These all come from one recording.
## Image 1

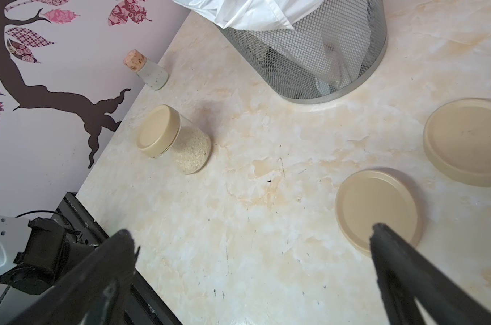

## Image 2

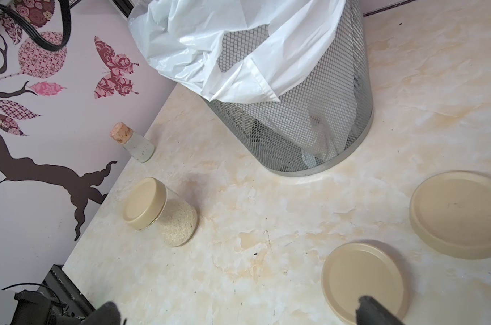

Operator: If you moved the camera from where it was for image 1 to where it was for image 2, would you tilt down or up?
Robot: up
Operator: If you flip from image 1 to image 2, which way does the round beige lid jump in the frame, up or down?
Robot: down
